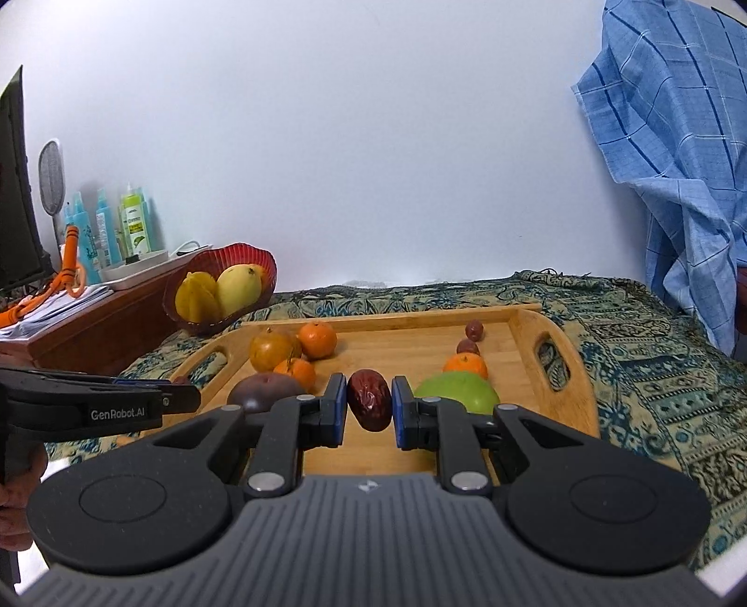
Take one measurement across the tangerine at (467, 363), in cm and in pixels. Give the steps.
Real span ≈ 3.3 cm
Opposite edges: (447, 359), (487, 367)
Span in the image = √((487 - 447)² + (367 - 359)²) = 41 px
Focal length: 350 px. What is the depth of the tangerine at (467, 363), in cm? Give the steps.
Distance = focal length · real span / span in the image = 350 · 3.3 / 41 = 28.2 cm
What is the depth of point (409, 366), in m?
0.33
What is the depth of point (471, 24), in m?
0.52
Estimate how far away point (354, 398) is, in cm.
12.7
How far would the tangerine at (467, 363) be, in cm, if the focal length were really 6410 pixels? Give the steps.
Distance = focal length · real span / span in the image = 6410 · 3.3 / 41 = 515.9 cm
